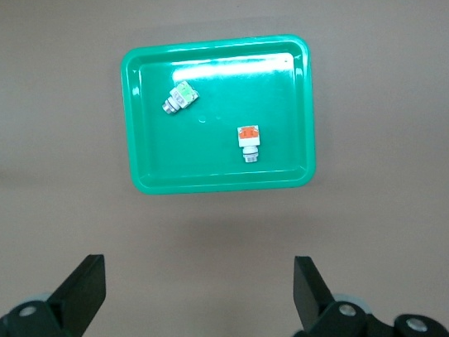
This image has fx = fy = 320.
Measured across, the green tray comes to 329 millimeters.
